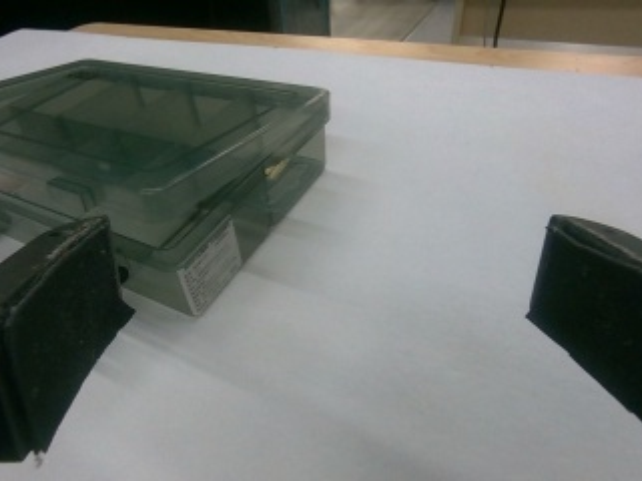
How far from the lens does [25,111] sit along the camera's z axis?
26.6 centimetres

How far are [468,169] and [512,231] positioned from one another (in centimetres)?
5.5

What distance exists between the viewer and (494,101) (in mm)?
315

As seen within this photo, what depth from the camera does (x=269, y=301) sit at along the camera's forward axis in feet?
0.625

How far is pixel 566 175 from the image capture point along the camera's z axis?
9.60 inches

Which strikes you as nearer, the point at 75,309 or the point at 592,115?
the point at 75,309

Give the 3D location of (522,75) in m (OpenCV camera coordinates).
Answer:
(0.154, -0.127, 0.343)

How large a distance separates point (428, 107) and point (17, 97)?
27.5 cm

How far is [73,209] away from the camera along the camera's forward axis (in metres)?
0.181

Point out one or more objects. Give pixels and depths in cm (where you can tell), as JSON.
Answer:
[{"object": "white label", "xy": [213, 267], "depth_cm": 18.2}, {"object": "box", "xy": [119, 151]}]

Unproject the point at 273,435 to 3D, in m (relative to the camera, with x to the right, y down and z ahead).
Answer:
(-0.016, 0.066, 0.146)

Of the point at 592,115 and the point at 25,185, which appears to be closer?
the point at 25,185

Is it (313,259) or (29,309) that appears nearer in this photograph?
(29,309)

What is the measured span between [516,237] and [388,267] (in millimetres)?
63

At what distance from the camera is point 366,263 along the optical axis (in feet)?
0.671

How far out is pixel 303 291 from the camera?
0.194m

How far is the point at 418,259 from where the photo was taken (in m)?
0.205

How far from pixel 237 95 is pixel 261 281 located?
0.123 meters
